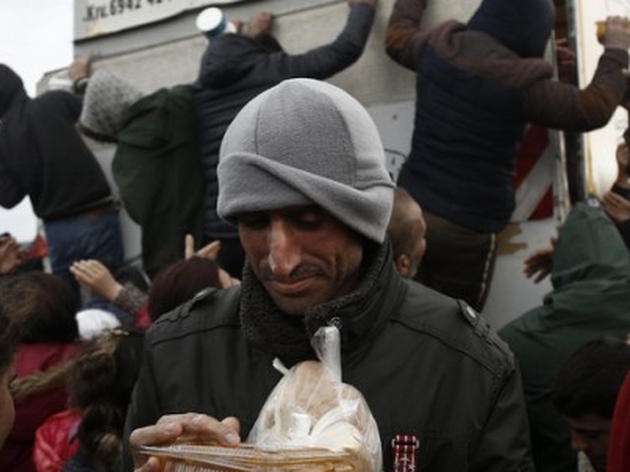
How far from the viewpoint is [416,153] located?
3.60 meters

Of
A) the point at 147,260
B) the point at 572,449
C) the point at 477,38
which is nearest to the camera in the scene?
the point at 572,449

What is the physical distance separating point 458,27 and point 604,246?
113cm

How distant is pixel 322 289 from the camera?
1528mm

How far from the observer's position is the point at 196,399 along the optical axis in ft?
5.06

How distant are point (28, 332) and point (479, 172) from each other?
1.91 metres

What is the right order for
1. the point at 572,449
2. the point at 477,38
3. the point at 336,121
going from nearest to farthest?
the point at 336,121 → the point at 572,449 → the point at 477,38

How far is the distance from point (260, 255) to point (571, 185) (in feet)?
7.95

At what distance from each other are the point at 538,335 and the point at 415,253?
20.8 inches

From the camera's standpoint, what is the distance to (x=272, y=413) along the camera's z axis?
1281mm

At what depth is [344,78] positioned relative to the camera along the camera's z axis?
399cm

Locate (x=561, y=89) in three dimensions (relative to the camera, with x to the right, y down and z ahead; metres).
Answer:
(0.98, -0.58, 3.23)

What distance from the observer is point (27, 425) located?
273 centimetres

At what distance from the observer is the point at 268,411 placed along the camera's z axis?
1296mm

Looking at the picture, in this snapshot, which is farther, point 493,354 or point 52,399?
point 52,399

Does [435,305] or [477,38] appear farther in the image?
[477,38]

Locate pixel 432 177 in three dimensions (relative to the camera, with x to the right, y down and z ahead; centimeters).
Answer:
(51, -25, 352)

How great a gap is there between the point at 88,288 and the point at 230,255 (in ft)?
2.39

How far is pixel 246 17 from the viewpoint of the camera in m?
4.32

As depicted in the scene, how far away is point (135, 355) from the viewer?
2.45m

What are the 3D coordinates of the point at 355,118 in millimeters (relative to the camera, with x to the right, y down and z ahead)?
(77, -224, 1533)

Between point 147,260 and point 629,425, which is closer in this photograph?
point 629,425

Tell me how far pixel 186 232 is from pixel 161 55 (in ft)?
3.77
